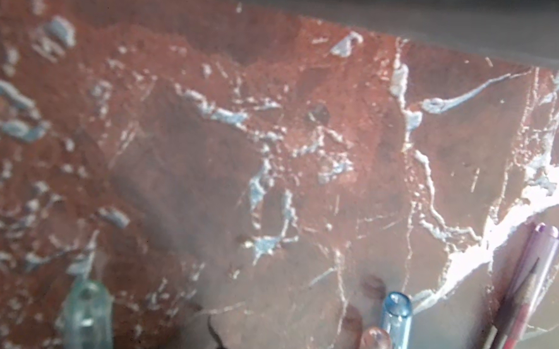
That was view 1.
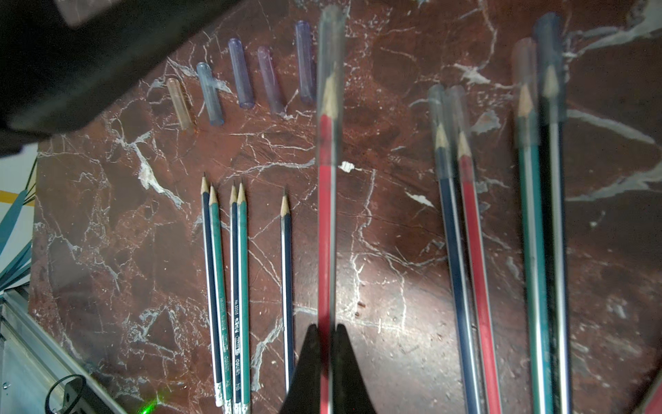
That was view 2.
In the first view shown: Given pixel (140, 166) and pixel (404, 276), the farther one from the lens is pixel (404, 276).
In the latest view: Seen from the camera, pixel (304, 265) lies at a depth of seventeen centimetres.
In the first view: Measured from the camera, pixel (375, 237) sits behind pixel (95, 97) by seven centimetres.
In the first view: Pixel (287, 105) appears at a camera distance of ten centimetres.
